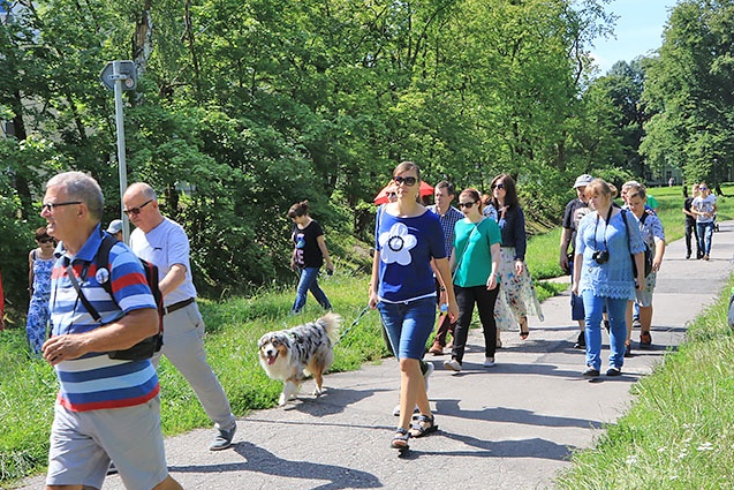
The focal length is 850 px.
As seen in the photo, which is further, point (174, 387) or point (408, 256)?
point (174, 387)

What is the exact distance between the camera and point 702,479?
4533 millimetres

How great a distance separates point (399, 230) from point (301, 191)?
16018 mm

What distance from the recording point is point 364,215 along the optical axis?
2948 centimetres

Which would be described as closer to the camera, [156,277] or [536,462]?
[156,277]

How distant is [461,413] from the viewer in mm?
7306

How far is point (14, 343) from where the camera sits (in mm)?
13656

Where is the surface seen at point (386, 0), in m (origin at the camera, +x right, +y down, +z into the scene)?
(0.72, -8.93, 31.69)

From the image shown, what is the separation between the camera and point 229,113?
22.6 metres

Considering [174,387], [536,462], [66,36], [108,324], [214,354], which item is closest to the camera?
[108,324]

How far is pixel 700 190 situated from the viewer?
21.0 metres

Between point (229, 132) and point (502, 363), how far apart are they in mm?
13651

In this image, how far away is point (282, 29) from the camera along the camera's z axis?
24.0 meters

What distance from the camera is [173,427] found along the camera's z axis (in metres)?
7.20

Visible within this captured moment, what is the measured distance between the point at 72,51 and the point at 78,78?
2.04ft

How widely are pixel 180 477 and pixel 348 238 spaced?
783 inches

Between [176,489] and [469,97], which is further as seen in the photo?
[469,97]

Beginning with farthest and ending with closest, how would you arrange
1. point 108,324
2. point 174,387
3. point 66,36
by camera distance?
point 66,36, point 174,387, point 108,324

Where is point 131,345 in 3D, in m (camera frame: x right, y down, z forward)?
(-1.02, 0.44, 3.70)

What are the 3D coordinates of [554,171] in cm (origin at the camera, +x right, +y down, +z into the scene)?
(942, -369, 4288)

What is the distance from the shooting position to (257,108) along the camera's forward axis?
23076 mm

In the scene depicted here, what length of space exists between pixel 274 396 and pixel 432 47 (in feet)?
94.5

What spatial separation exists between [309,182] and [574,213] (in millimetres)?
12611
